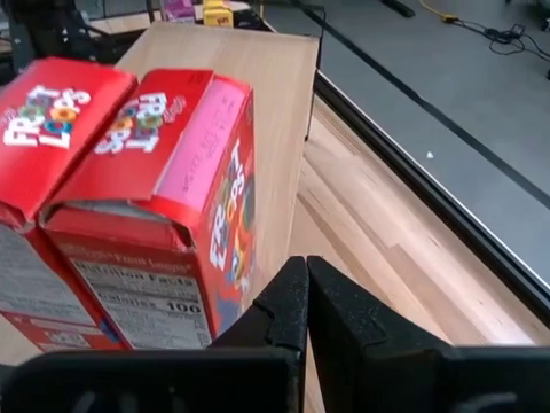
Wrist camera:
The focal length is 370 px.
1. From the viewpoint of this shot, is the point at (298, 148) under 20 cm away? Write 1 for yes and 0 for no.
0
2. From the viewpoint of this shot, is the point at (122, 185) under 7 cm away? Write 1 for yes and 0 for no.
0
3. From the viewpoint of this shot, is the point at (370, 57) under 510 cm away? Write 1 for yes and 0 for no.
1
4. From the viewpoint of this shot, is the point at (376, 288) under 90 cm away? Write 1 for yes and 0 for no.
1
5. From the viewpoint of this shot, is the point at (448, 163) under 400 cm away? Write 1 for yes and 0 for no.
1
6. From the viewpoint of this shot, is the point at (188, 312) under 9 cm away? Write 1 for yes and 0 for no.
0
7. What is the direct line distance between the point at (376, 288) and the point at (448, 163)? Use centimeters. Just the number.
166.3
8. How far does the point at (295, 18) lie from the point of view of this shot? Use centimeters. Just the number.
295.0
